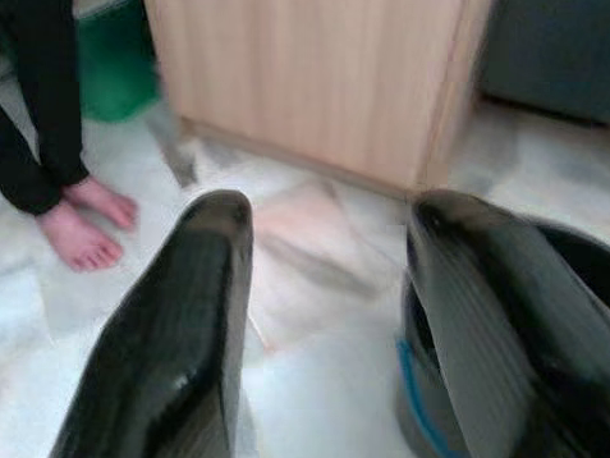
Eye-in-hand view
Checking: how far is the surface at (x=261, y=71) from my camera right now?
about 0.881 metres
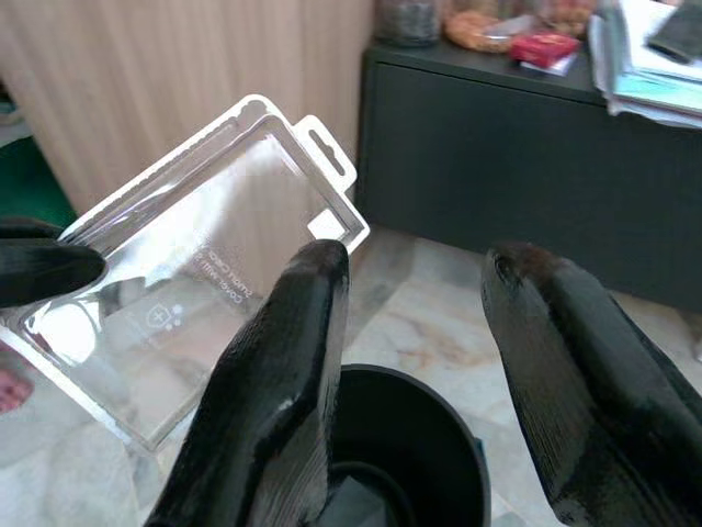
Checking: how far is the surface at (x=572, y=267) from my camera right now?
about 0.075 metres
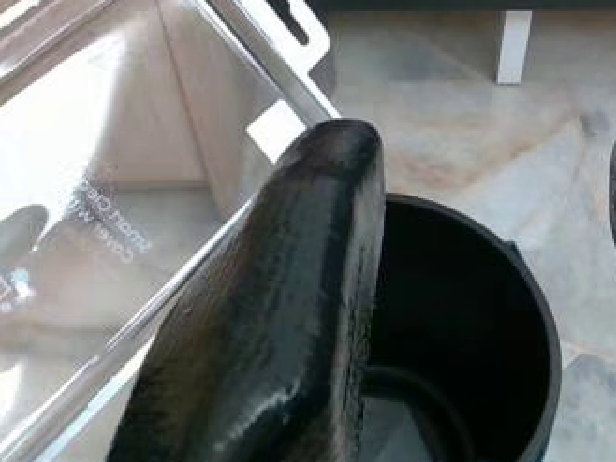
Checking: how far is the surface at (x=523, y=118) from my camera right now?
about 1.025 metres
